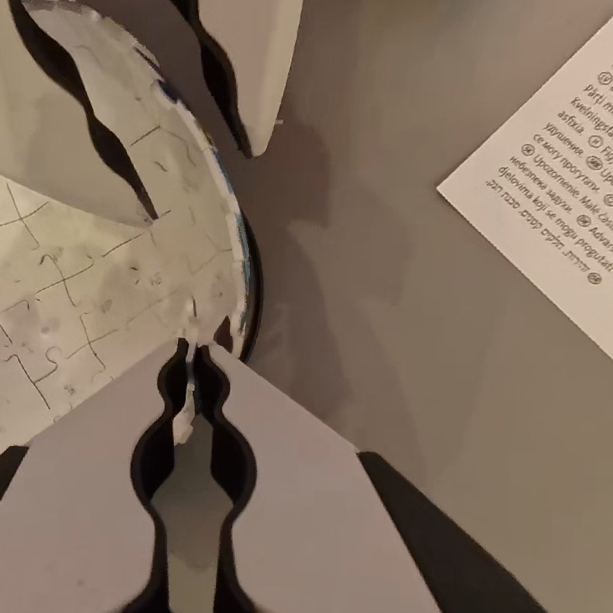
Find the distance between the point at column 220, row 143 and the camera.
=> 7.2 in
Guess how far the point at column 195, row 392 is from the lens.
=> 5.1 in
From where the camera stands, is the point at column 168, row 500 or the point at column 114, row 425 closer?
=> the point at column 114, row 425
